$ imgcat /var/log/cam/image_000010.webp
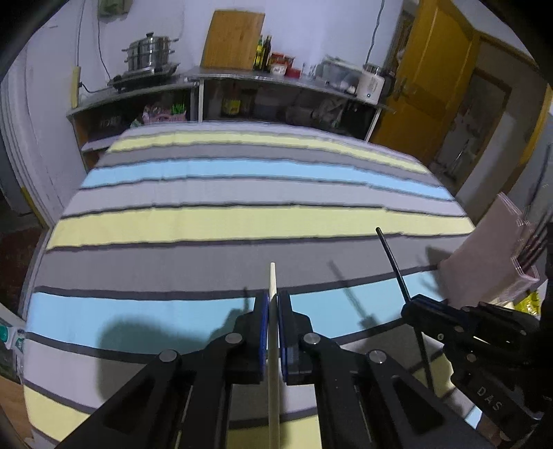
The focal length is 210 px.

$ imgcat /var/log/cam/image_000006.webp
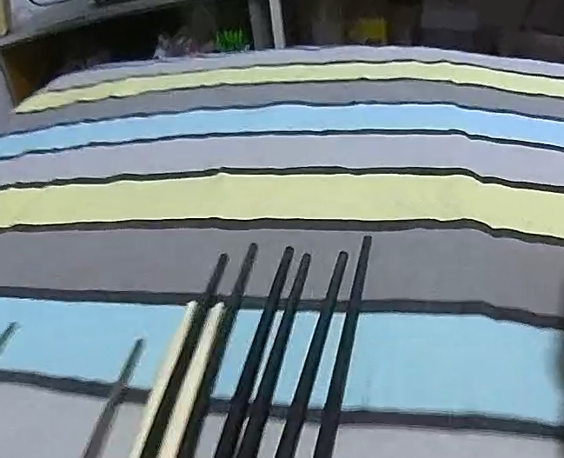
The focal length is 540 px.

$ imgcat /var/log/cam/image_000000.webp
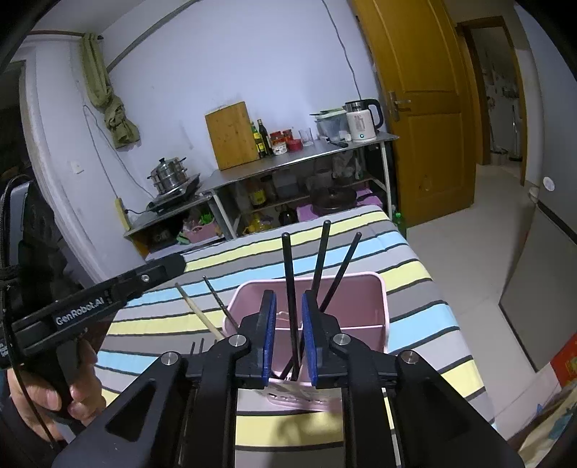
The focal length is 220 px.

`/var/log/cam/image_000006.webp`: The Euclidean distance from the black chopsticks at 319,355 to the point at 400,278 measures 5.1cm.
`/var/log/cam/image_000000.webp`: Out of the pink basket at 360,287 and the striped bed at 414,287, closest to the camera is the pink basket.
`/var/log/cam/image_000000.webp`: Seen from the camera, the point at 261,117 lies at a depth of 137.6cm.
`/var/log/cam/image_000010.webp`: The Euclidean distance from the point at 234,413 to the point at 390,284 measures 18.7cm.
